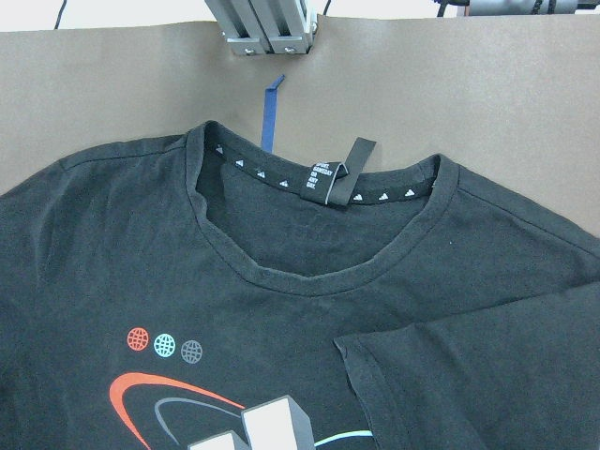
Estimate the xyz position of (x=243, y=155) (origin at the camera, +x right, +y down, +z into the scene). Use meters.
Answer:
(-0.046, -0.055, 0.346)

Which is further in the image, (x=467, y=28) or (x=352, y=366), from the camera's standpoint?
(x=467, y=28)

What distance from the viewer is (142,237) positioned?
355mm

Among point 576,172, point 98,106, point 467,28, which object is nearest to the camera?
point 576,172

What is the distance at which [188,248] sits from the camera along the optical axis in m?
0.345

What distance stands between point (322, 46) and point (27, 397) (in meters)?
0.371

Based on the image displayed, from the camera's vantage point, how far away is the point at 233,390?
0.329m

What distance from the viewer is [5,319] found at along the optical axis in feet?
1.205

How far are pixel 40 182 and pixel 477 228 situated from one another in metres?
0.362

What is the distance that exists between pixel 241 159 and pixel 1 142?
0.754 feet

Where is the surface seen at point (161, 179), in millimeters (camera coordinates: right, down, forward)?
(-114, -36, 355)

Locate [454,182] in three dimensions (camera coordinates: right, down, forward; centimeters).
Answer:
(10.9, -3.0, 31.0)

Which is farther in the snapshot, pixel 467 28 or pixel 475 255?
pixel 467 28

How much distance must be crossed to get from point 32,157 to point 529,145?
41.1 centimetres

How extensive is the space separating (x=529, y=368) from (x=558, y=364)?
1.9 centimetres

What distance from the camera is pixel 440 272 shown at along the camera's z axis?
12.27 inches

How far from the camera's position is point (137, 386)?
34.0 cm

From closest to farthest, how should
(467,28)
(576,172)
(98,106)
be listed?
(576,172)
(467,28)
(98,106)

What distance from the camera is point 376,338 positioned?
301mm

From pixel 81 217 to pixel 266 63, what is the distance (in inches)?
7.91

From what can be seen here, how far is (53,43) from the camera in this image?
0.394 metres

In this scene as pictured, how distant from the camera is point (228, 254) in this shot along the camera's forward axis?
337mm
